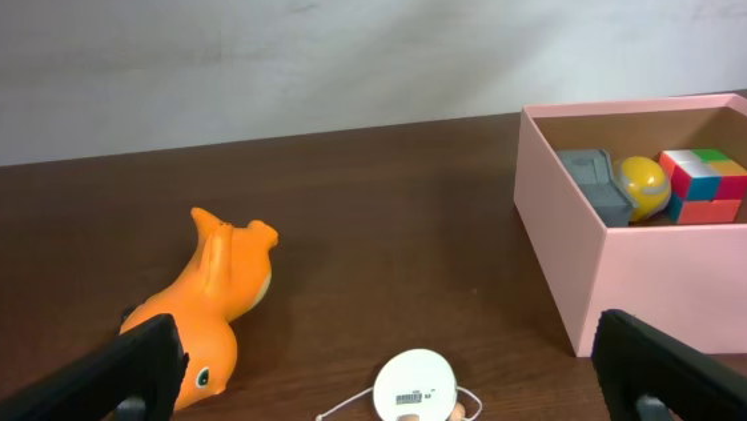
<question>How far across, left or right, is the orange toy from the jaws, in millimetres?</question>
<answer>From here, 112 mm left.</answer>
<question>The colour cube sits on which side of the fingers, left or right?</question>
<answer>I'm going with right.</answer>
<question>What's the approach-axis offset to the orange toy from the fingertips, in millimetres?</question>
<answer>Something like 148 mm.</answer>
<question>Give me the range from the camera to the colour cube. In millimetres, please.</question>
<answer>It's 356 mm away.</answer>
